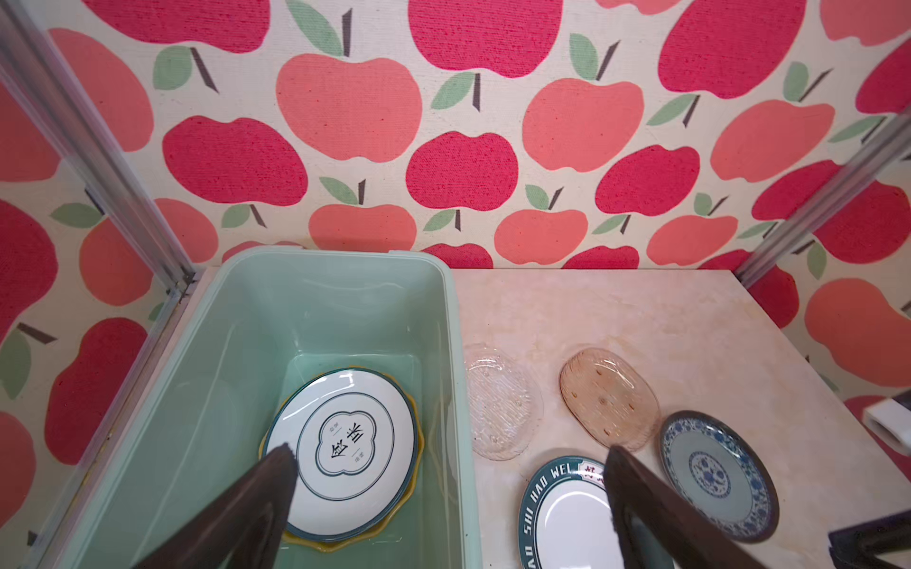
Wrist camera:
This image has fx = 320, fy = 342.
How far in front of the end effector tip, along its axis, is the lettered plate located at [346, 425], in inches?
about 8.8in
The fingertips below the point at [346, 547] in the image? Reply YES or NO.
NO
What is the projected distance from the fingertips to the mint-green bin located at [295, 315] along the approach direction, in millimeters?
about 301mm
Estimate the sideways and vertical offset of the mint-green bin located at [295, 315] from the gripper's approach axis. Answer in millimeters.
199mm to the left and 143mm down
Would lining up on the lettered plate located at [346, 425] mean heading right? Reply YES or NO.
NO
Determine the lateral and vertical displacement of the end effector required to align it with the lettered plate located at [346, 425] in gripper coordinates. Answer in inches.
4.9in to the left and 9.8in down
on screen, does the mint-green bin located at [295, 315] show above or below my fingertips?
above
